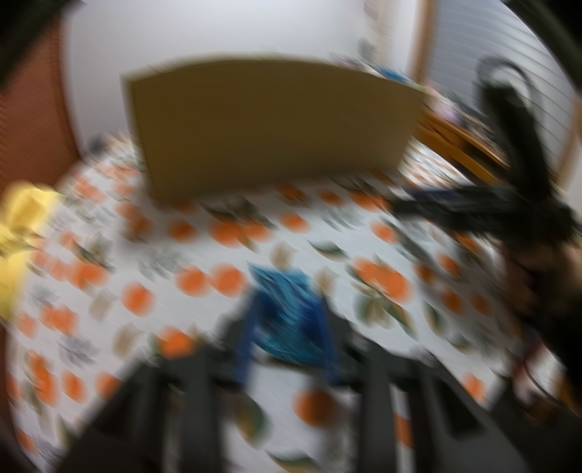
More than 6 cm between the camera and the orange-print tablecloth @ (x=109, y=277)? Yes.
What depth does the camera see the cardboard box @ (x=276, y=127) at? 16.7 cm.
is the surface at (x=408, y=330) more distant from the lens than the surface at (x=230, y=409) Yes.
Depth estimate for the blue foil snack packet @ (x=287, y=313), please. 10.9 cm.
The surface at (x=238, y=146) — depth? 16.8 cm.
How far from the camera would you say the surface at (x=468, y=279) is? 16.0 cm.
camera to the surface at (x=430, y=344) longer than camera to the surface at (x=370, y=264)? No.
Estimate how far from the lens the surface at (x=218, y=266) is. 14.9 cm.
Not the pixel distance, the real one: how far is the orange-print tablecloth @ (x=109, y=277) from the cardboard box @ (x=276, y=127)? 17.9 cm.
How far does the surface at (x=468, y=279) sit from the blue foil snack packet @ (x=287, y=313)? 17.8 cm.
